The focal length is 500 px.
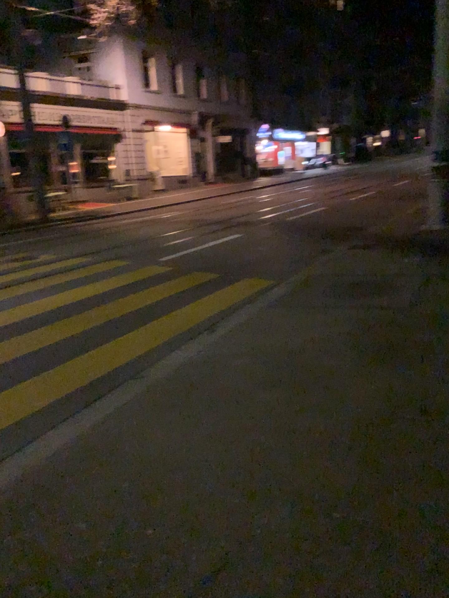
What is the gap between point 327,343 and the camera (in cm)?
455

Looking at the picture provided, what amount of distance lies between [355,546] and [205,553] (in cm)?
63

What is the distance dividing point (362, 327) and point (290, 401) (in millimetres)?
1698

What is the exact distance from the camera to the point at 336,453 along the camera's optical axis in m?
2.81

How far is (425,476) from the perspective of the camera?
2.53m

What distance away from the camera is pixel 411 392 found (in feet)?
11.4

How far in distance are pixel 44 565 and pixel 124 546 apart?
0.34m

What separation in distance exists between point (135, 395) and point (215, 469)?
52.9 inches

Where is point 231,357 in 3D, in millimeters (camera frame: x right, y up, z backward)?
(73, -590, -4512)

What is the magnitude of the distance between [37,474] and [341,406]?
77.1 inches

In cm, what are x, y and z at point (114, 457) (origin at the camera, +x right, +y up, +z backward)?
(-66, -100, -302)

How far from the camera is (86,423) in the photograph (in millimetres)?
3547

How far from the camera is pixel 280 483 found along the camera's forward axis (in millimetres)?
2586

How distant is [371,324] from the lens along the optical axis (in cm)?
492

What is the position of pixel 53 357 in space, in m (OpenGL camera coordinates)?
(-1.64, -0.63, -4.81)

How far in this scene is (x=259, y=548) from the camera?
6.97 feet

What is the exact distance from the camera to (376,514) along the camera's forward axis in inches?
89.9
